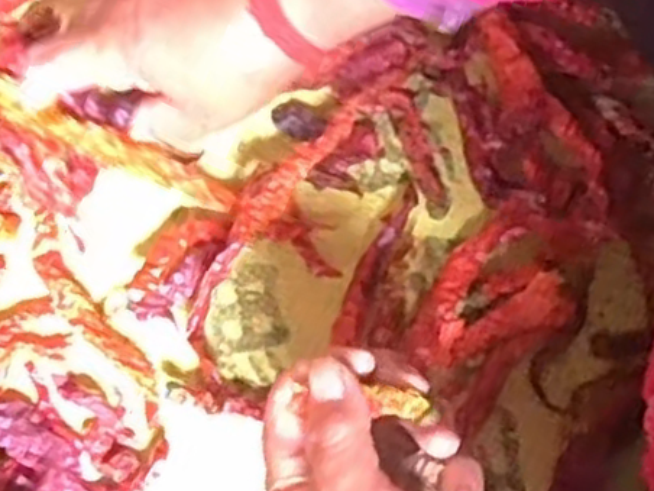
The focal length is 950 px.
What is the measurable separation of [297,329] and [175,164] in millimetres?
90

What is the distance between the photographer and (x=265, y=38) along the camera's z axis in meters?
0.32

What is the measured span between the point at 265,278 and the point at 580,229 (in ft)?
0.45

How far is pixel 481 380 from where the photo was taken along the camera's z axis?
1.400 feet

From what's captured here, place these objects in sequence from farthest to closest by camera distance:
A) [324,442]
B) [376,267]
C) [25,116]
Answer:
[376,267]
[25,116]
[324,442]

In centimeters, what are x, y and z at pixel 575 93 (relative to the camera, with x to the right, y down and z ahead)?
(11.2, -7.0, 44.9)

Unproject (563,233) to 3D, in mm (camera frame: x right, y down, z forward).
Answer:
(102, -5, 428)

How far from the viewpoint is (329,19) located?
31.1 centimetres

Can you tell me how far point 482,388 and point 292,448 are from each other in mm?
132

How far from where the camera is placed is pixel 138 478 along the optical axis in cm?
38.7

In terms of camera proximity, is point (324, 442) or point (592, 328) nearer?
point (324, 442)

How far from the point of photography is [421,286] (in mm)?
432

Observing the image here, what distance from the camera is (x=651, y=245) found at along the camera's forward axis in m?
0.45

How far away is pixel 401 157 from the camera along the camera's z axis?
43.9 centimetres

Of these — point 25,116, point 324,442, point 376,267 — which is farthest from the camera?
point 376,267

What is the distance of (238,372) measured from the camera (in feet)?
1.35

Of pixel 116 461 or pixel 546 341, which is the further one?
pixel 546 341

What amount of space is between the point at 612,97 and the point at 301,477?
0.791ft

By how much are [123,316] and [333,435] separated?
0.13 metres

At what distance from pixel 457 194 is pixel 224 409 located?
0.14 meters

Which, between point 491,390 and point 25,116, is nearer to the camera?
point 25,116

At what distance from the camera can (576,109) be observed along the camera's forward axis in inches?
17.66

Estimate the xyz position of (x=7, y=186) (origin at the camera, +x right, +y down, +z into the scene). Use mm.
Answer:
(-135, -25, 392)
